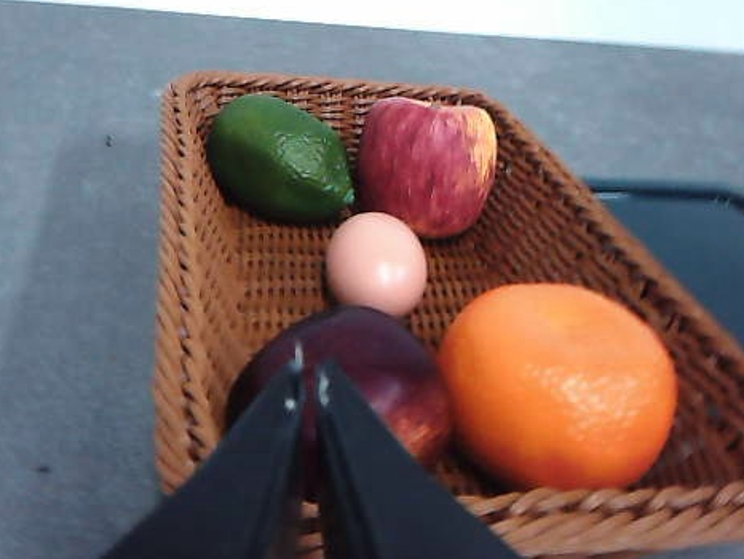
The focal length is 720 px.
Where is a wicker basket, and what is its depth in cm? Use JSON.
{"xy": [240, 275], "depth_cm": 33.4}
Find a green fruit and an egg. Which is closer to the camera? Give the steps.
Green fruit: pixel (280, 162), depth: about 35.0 cm
Egg: pixel (375, 262), depth: about 29.4 cm
Comparison: 29.4 < 35.0
Answer: egg
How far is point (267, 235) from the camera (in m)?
0.367
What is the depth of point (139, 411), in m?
0.273
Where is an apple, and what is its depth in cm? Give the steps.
Position in the image: (428, 155)
Opposite edges: (357, 160), (494, 177)
Size in pixels = sqrt((494 - 357)^2 + (177 - 160)^2) = 138 px
True size: about 6.7 cm
Depth = focal length * true size / size in pixels = 720 * 6.7 / 138 = 35.0 cm
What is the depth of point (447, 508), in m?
0.081
